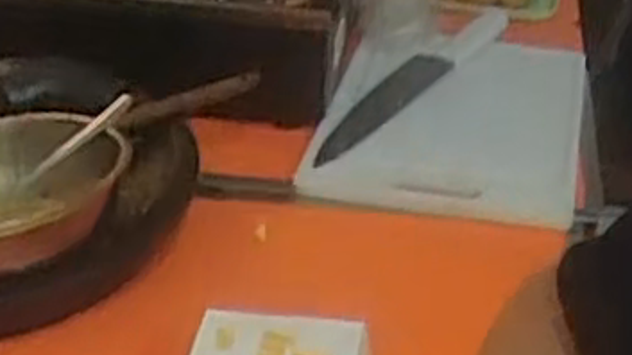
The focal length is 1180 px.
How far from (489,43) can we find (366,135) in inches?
10.23

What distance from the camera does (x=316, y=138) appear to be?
1.14 metres

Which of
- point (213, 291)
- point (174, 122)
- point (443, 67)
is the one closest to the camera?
point (213, 291)

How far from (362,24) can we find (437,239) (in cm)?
36.2

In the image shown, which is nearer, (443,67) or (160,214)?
(160,214)

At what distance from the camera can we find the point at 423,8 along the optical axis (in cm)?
130.7

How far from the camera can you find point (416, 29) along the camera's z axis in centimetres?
127.6

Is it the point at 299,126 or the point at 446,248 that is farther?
the point at 299,126

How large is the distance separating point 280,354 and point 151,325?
183 millimetres

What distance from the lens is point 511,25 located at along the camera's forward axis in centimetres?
132.5

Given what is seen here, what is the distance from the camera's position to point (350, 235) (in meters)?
0.99

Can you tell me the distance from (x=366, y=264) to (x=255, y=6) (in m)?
0.29

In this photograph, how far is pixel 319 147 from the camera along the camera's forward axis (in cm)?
110.8

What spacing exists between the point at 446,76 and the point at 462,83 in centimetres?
1.9

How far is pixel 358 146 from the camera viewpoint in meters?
1.10

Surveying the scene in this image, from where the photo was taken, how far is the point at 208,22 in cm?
111.7

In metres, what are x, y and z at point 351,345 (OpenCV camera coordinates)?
(0.024, 0.111, 0.791)

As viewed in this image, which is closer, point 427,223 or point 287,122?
point 427,223

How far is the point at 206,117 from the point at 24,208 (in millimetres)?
220

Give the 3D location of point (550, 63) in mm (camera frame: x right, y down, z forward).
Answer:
(257, -125, 1280)

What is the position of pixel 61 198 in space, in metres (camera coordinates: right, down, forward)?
(-0.196, 0.015, 0.940)

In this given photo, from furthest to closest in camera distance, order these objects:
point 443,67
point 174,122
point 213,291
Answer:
1. point 443,67
2. point 174,122
3. point 213,291

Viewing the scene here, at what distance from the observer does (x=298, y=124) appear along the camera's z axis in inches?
46.66
